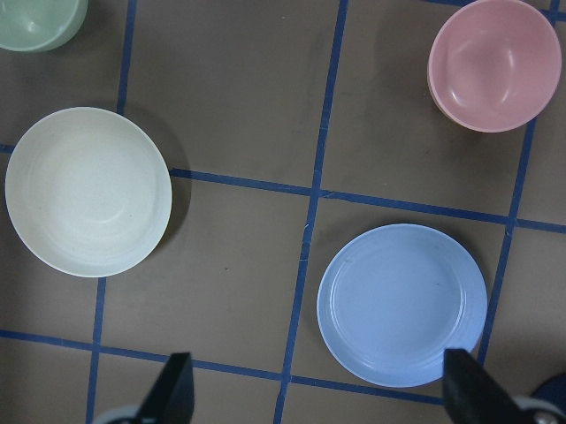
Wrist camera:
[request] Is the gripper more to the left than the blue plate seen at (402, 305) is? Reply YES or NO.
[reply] YES.
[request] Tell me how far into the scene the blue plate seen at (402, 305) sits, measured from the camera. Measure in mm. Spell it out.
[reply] Five hundred eleven millimetres.
